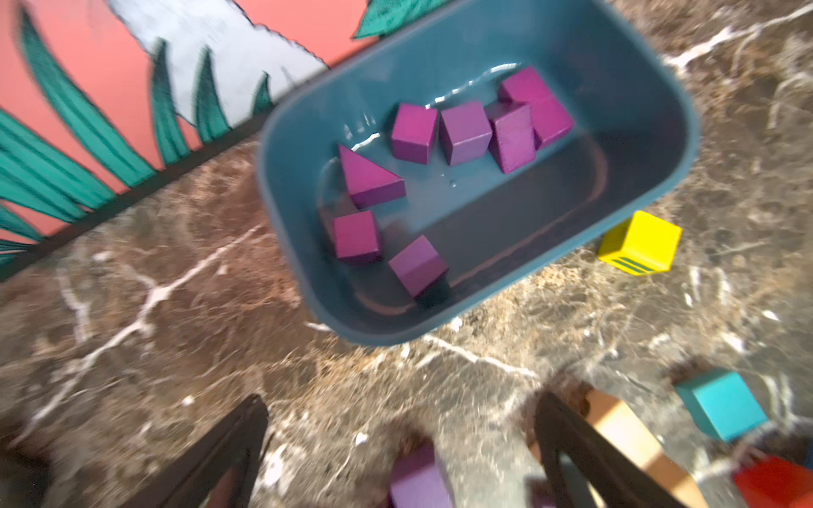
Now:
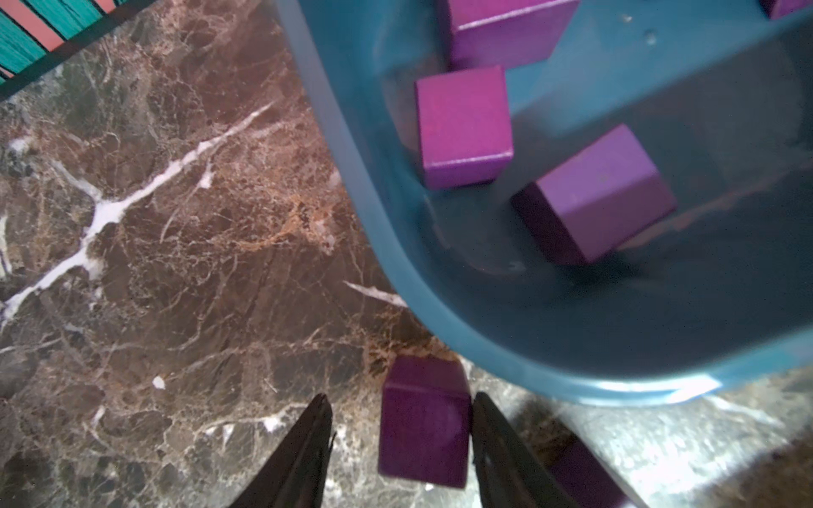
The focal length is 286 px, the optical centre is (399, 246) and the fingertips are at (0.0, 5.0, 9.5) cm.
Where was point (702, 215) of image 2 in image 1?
[483, 269]
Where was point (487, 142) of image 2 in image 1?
[366, 245]
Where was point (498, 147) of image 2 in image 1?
[371, 247]
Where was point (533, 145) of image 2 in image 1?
[397, 242]
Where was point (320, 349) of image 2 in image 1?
[292, 364]
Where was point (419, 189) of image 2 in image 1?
[345, 267]
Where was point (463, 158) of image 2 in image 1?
[355, 253]
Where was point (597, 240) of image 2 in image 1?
[416, 286]
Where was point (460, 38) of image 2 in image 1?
[355, 196]
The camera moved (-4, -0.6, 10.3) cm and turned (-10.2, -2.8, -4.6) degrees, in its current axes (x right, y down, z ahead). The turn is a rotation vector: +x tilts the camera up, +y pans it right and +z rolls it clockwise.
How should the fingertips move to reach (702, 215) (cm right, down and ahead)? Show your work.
In image 1: (483, 269)
Lens distortion: small
With the camera's turn undone = (483, 269) rotated by (10.2, 2.8, 4.6) degrees = (498, 225)
Disparity in x = 498 − 702 = -204 px
Pixels from centre = 498 − 399 = 99 px
Depth = (focal length × move right − pixels from centre × move ahead) ÷ disparity = (286 × (-4) − 99 × 10.3) ÷ (-204) = (-1144 − 1019.7) ÷ (-204) = -2163.7 ÷ (-204) = 10.6 cm
Right of the camera = (x − centre x) × depth ÷ focal length = (702 − 399) × 10.6 ÷ 286 = 11.2 cm
Down from the camera = (y − centre y) × depth ÷ focal length = (215 − 246) × 10.6 ÷ 286 = -1.1 cm
From the fingertips = (right, down, depth) − fingertips = (11.2, -1.1, 10.6) − (0.0, 5.0, 9.5) = (11.2, -6.1, 1.1) cm
If I closed now, would that point be between the fingertips? no
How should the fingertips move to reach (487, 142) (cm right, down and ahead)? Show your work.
In image 1: (366, 245)
Lens distortion: small
With the camera's turn undone = (366, 245) rotated by (10.2, 2.8, 4.6) degrees = (382, 192)
Disparity in x = 382 − 487 = -105 px
Pixels from centre = 382 − 399 = -17 px
Depth = (focal length × move right − pixels from centre × move ahead) ÷ disparity = (286 × (-4) − (-17) × 10.3) ÷ (-105) = (-1144 − (-175.1)) ÷ (-105) = -968.9 ÷ (-105) = 9.2 cm
Right of the camera ≈ 2.8 cm
Down from the camera ≈ -3.1 cm
From the fingertips = (right, down, depth) − fingertips = (2.8, -3.1, 9.2) − (0.0, 5.0, 9.5) = (2.8, -8.1, -0.3) cm
If I closed now, would that point be between the fingertips? no
